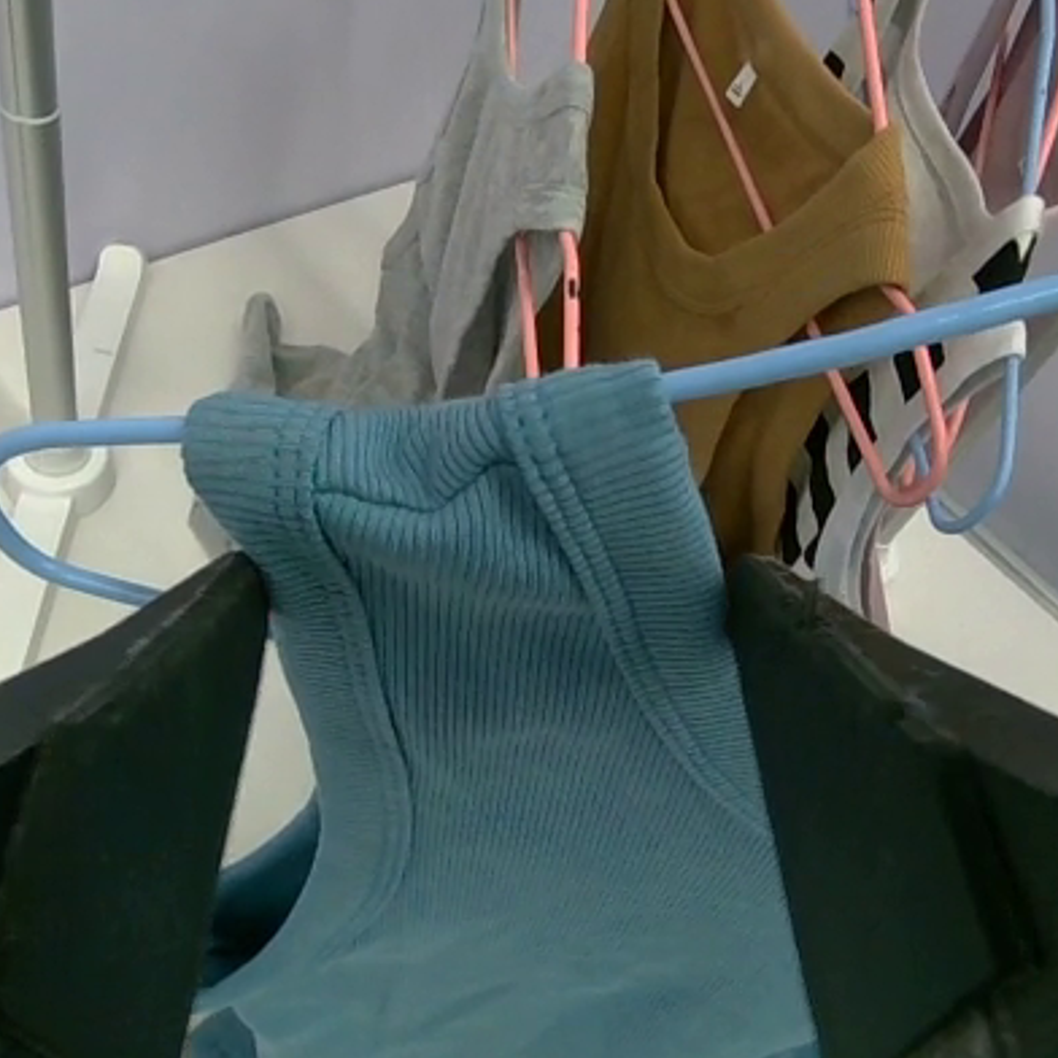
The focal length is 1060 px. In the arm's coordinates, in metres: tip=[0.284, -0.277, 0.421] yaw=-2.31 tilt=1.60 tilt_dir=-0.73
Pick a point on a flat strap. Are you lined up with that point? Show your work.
Flat strap: pixel (611, 511)
Where the gripper would land if lowered straight down: (505, 588)
Gap right in the image ≈ 0.010 m
Gap up in the image ≈ 0.000 m
Image right, in the arm's axes = (cos(yaw), sin(yaw)) = (cos(-2.31), sin(-2.31)) = (-0.674, -0.739)
Image up, in the arm's axes = (-sin(yaw), cos(yaw)) = (0.739, -0.674)
Move = gap right · image right + gap up · image up = 0.010 · (-0.674, -0.739) + 0.000 · (0.739, -0.674) = (-0.007, -0.007) m
Target = tip + move = (0.284, -0.277) + (-0.007, -0.007) = (0.277, -0.284) m
Distance to move = √((-0.007)² + (-0.007)²) = 0.010 m
Lined up (within 0.02 m)? 0.010 < 0.02, so yes
